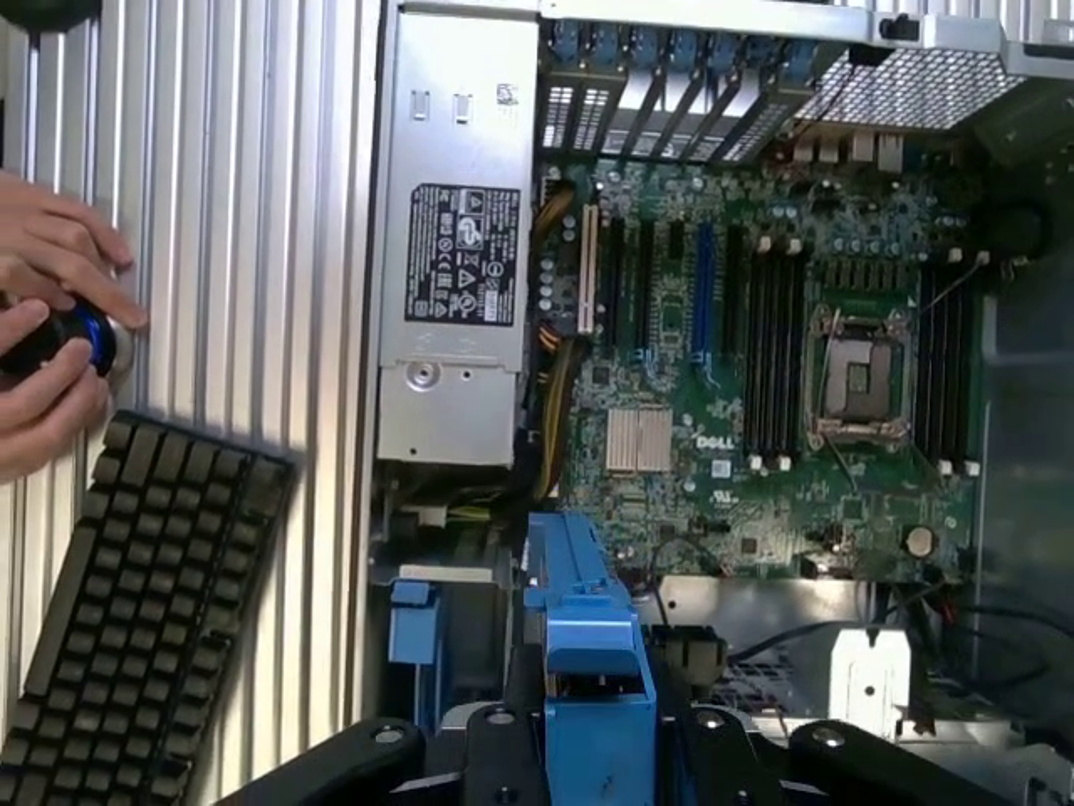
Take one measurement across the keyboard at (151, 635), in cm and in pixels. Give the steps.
Real size: about 12.3 cm
Endpoints: (53, 601), (232, 663)
Apparent size = sqrt((232 - 53)^2 + (663 - 601)^2) = 189 px
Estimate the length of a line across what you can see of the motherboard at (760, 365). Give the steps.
Real size: about 28.9 cm
Endpoints: (760, 168), (760, 576)
Apparent size = 576 - 168 = 408 px
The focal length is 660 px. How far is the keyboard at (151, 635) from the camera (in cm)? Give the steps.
Distance = focal length * real size / apparent size = 660 * 12.3 / 189 = 43.0 cm
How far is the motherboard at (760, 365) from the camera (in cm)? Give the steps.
Distance = focal length * real size / apparent size = 660 * 28.9 / 408 = 46.8 cm
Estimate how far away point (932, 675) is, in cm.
45.5
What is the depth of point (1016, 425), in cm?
44.4
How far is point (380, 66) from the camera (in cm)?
30.4
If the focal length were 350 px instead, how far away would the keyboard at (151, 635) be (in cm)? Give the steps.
Distance = focal length * real size / apparent size = 350 * 12.3 / 189 = 22.8 cm
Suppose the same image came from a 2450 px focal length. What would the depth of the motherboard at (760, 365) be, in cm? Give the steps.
Distance = focal length * real size / apparent size = 2450 * 28.9 / 408 = 173.5 cm
